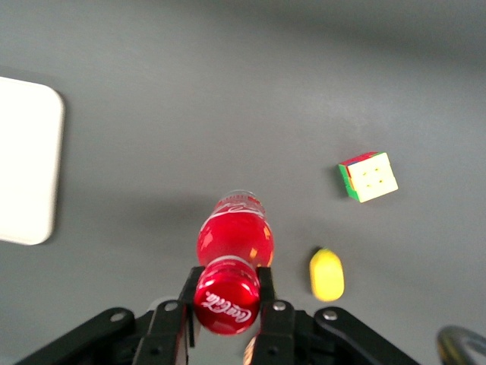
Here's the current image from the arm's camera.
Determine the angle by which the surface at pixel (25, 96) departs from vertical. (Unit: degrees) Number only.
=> 90
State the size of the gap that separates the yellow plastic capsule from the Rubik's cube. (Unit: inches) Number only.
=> 3.2
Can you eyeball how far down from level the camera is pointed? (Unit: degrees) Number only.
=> 82
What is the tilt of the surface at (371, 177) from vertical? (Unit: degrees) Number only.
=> 88
